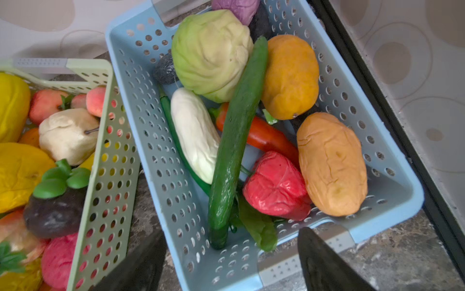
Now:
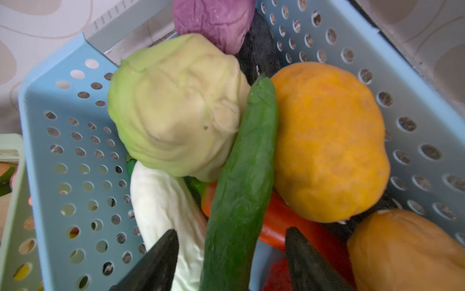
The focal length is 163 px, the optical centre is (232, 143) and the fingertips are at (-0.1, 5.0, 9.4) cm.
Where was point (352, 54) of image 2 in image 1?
[308, 32]
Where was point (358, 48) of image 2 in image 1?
[311, 29]
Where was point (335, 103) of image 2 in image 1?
[295, 52]
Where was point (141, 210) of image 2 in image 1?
[180, 116]
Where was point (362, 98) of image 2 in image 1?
[308, 52]
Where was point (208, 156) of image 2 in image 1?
[230, 76]
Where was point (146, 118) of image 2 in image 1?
[204, 48]
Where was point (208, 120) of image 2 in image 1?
[233, 54]
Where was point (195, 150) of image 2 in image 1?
[223, 72]
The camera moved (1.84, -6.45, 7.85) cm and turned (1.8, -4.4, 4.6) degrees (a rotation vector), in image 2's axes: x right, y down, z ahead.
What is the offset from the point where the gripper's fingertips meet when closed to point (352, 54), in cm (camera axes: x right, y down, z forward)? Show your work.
Same point in image 1: (308, 32)
Lens distortion: small
Corrected for the turn = (308, 32) rotated by (-1.8, 4.4, -4.6) degrees = (313, 29)
Parallax in x = 313 - 352 = -39 px
Pixels from centre = 313 - 232 = 81 px
Depth = (focal length * move right - pixels from centre * move ahead) / parallax = (163 * 1.84 - 81 * 7.85) / (-39) = (299.92 - 635.85) / (-39) = -335.93 / (-39) = 8.6 cm
Right of the camera ≈ 6.4 cm
Down from the camera ≈ -4.5 cm
From the fingertips = (right, down, depth) - fingertips = (6.4, -4.5, 8.6) - (-0.1, 5.0, 9.4) = (6.5, -9.5, -0.8) cm
Is that point where the fingertips would close? no
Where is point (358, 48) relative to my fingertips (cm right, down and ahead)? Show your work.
Same point in image 1: (311, 29)
Lens distortion: small
Corrected for the turn = (311, 29) rotated by (-1.8, 4.4, -4.6) degrees = (316, 26)
Parallax in x = 316 - 358 = -42 px
Pixels from centre = 316 - 232 = 84 px
Depth = (focal length * move right - pixels from centre * move ahead) / parallax = (163 * 1.84 - 84 * 7.85) / (-42) = (299.92 - 659.4) / (-42) = -359.48 / (-42) = 8.6 cm
Right of the camera ≈ 6.7 cm
Down from the camera ≈ -4.7 cm
From the fingertips = (right, down, depth) - fingertips = (6.7, -4.7, 8.6) - (-0.1, 5.0, 9.4) = (6.8, -9.7, -0.8) cm
Is that point where the fingertips would close? no
